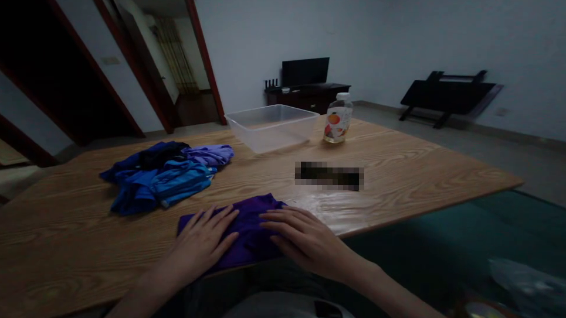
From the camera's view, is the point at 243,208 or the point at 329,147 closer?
the point at 243,208

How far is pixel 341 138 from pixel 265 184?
1.358 ft

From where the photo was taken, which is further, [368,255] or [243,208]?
[368,255]

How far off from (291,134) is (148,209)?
25.39 inches

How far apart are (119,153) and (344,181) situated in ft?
2.853

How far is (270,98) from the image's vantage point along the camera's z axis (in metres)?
2.605

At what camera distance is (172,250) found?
272 millimetres

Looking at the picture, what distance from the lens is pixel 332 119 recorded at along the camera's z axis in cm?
67.9

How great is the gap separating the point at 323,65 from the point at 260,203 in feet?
9.779

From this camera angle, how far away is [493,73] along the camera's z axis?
6.290ft

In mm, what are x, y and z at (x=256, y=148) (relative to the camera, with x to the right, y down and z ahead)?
(-108, -57, 699)

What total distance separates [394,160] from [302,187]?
0.328 m

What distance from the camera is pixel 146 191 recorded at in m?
0.403

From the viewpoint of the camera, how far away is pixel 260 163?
607mm

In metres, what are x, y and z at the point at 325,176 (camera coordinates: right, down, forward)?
(0.124, 0.068, 0.574)

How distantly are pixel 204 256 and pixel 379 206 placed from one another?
15.46 inches

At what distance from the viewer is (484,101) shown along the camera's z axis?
6.663 feet

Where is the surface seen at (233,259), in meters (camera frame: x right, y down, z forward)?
(-0.090, 0.239, 0.319)

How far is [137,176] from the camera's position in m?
0.418

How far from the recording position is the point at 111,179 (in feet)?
1.713
